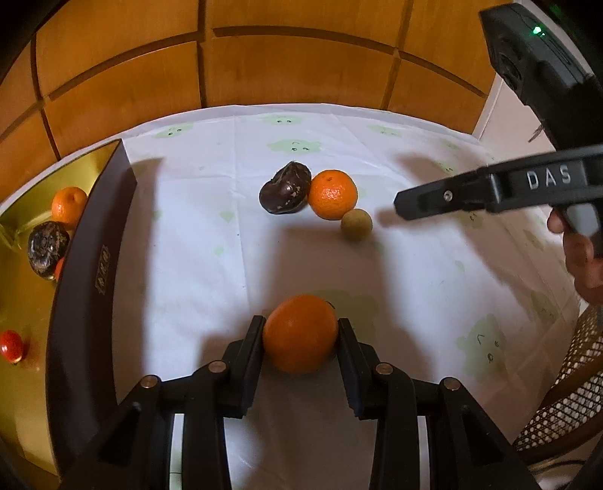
1. Need to know how long the dark fruit at column 285, row 191 is before moving on. Give it in centimetres. Digits only.
4.5
2. how far away is the dark fruit at column 285, row 191 from the camera in this shot
Give it in centimetres. Digits only.
16.0
